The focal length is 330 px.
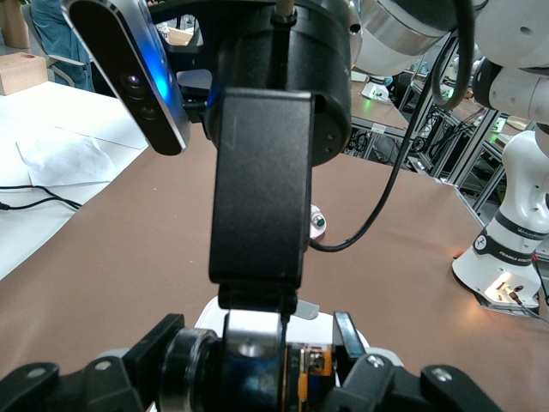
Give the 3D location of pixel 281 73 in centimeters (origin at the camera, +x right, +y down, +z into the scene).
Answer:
(0.2, -5.8, 14.0)

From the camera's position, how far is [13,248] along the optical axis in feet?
2.096

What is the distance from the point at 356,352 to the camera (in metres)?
0.122

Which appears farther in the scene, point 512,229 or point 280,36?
point 512,229

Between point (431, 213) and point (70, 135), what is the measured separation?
1.217 meters

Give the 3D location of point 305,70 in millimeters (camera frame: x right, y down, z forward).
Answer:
(12, -60, 142)

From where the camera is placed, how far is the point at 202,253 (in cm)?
73.8

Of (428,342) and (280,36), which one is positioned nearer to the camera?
(280,36)

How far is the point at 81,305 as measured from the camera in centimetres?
56.5

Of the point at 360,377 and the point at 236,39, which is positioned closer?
the point at 360,377

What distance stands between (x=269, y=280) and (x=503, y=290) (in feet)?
2.969

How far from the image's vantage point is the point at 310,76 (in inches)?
5.61

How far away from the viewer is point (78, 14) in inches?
4.81

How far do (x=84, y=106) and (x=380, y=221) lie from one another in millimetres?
1149

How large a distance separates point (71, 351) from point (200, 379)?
1.614 feet

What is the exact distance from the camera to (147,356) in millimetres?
122

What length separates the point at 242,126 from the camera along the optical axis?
12.5 centimetres

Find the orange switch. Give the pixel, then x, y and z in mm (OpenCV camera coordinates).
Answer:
(312, 365), at (14, 60, 129)
